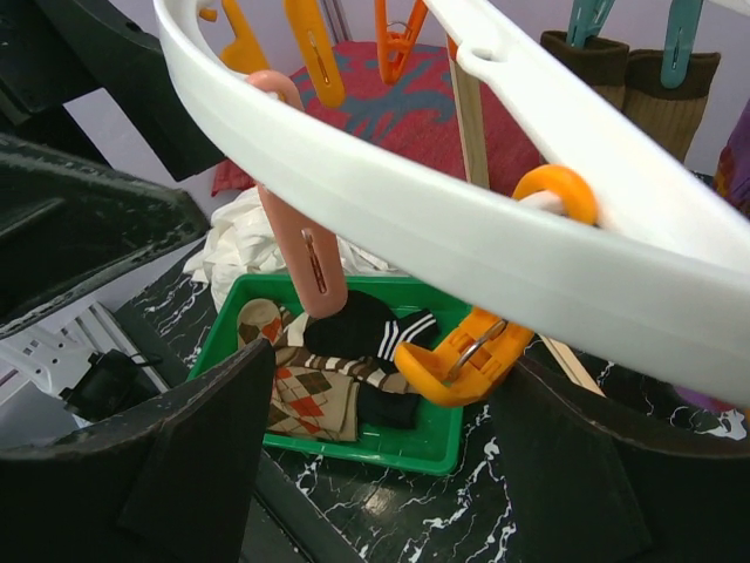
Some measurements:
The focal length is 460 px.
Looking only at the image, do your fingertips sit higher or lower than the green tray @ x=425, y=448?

higher

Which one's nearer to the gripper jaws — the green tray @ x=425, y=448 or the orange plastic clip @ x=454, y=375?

orange plastic clip

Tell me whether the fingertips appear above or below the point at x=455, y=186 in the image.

below

